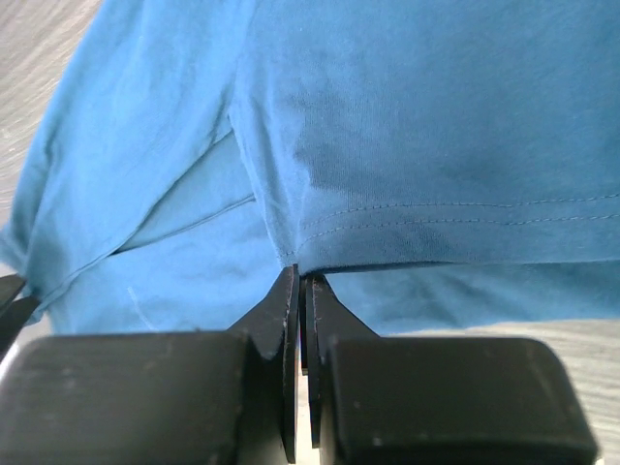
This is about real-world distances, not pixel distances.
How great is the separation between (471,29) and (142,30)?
0.19 metres

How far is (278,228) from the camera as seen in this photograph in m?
0.20

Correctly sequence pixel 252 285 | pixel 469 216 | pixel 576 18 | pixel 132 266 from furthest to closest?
pixel 132 266 > pixel 252 285 > pixel 469 216 > pixel 576 18

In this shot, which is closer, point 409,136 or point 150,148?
point 409,136

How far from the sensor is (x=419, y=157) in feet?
0.52

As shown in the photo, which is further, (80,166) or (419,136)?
(80,166)

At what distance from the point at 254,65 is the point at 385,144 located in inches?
3.16

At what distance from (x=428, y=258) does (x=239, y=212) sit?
0.12 metres

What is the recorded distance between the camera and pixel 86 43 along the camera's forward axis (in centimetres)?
25.7

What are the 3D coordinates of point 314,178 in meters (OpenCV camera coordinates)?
(0.001, -0.024, 0.174)

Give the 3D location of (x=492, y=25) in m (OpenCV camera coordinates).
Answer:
(0.063, -0.072, 0.130)

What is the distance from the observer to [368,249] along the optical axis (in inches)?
5.98

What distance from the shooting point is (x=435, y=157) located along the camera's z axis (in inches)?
6.07

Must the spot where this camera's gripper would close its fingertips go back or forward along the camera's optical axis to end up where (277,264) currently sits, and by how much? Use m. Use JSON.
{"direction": "forward", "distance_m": 0.072}

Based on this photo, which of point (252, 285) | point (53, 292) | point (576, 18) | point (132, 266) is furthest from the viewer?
point (53, 292)

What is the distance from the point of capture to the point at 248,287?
0.24 meters

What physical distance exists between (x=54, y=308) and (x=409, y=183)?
0.44 meters

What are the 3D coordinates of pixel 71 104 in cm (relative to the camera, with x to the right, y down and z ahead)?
(-18.8, -10.0, 29.4)

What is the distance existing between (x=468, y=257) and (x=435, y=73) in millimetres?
72

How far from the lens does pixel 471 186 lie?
150 mm

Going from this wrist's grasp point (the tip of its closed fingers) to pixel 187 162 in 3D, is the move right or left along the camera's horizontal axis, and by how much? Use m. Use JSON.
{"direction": "left", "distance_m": 0.076}

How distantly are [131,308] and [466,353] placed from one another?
333 mm

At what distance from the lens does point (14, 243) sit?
0.41 meters

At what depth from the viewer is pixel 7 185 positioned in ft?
1.45

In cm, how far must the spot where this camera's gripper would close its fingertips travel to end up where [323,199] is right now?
4.0

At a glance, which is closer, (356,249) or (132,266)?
(356,249)

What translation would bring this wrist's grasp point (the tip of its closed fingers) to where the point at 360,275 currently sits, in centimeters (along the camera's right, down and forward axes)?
(2.7, 0.4, 4.0)
